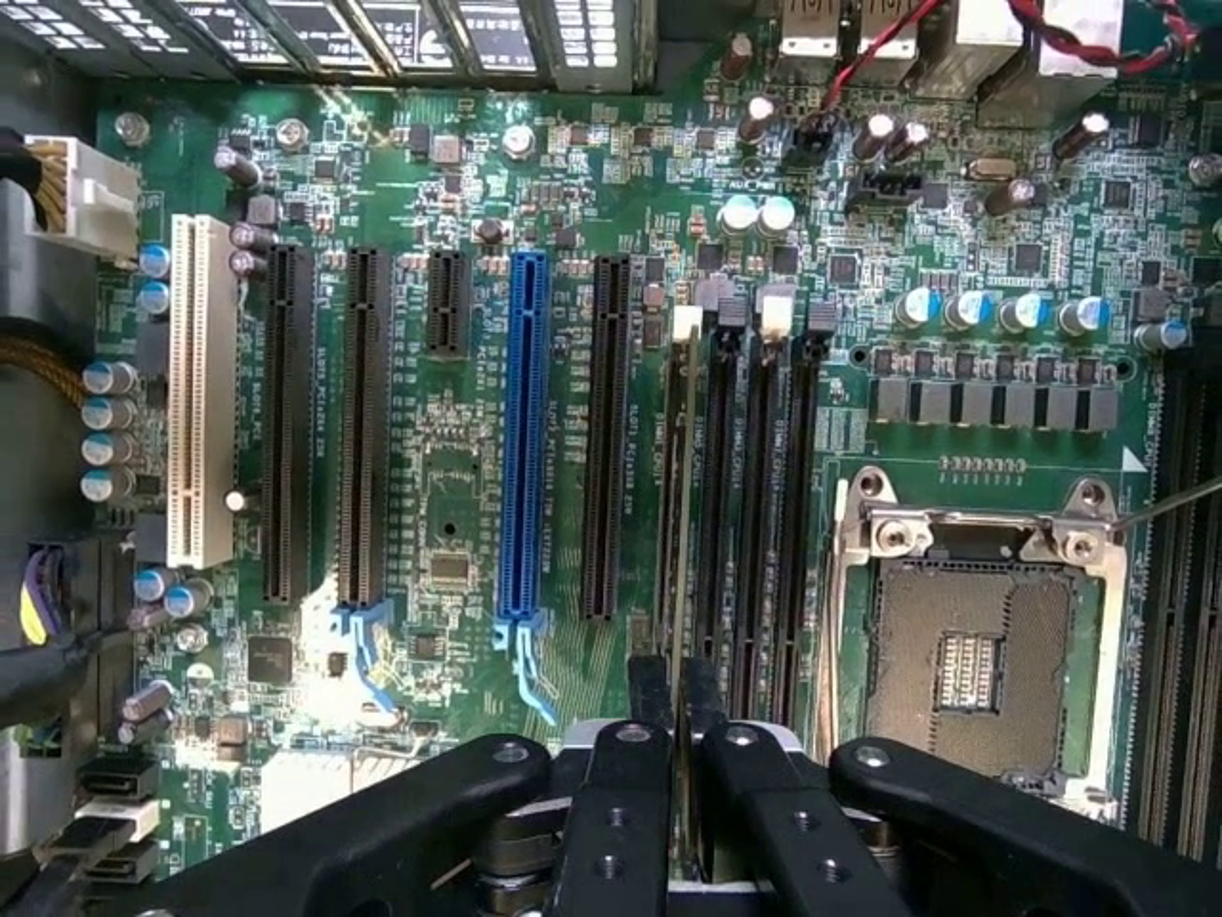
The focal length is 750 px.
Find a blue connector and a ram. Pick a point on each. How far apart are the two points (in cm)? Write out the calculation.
Blue connector: at (524, 442), depth ~ 18.6 cm
Ram: at (674, 535), depth ~ 18.9 cm
Gap across the image ~ 4.4 cm
Depth gap = 18.9 - 18.6 = 0.3 cm
Total distance = sqrt(gap across the image**2 + depth gap**2) = sqrt(4.4**2 + 0.3**2) = 4.4 cm
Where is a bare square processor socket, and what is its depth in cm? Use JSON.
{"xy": [974, 629], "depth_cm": 18.9}
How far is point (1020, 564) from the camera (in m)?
0.187
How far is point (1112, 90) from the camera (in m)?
0.182
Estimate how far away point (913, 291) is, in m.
0.179
